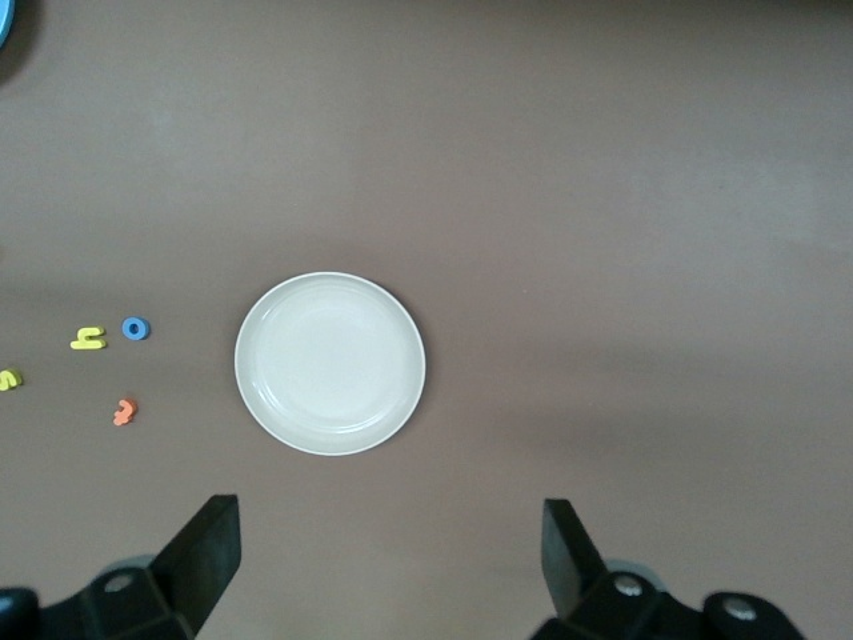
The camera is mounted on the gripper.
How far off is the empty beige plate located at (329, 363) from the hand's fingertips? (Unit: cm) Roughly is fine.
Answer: 40 cm
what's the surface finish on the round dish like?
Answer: It's smooth and glossy with no printed pattern.
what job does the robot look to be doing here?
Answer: It looks like a tabletop pick-and-place, maybe putting the small letter-shaped pieces on the plate.
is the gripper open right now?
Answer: Yes, the jaws are apart.
